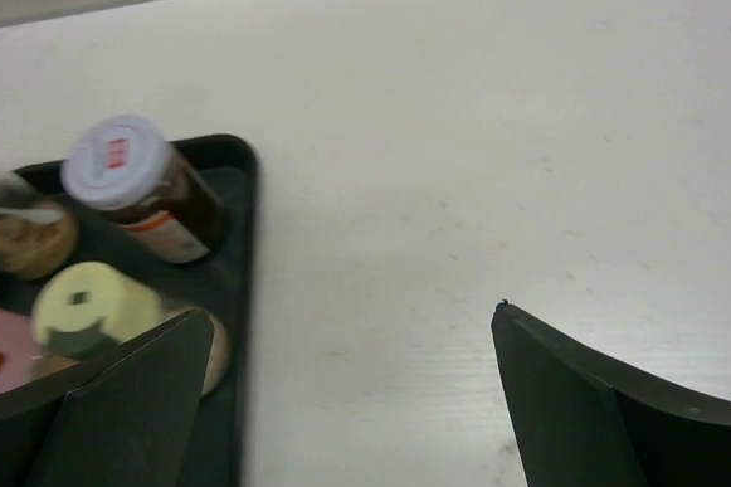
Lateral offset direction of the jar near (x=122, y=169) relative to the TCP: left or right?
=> Left
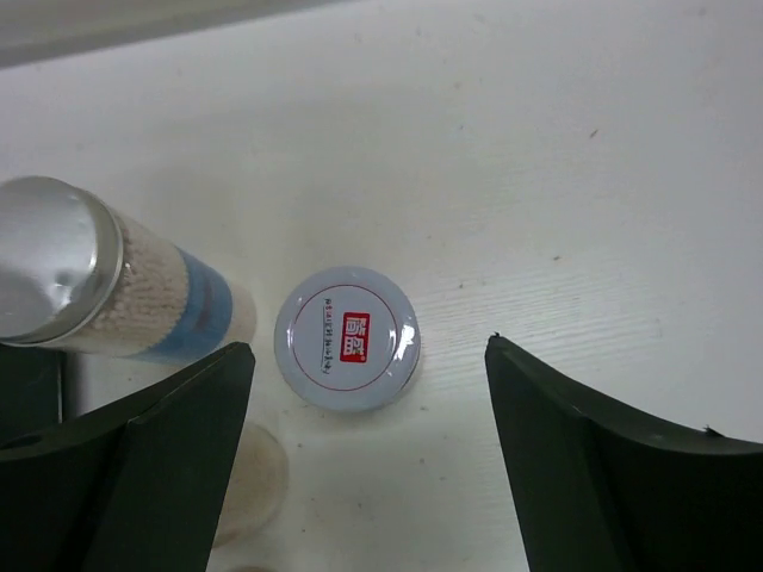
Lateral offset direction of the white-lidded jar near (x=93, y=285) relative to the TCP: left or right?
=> Left
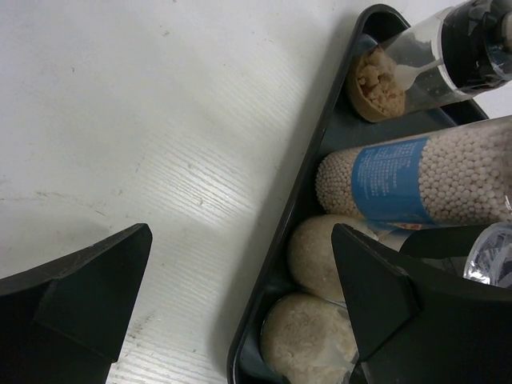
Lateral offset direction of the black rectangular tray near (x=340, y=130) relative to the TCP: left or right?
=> Right
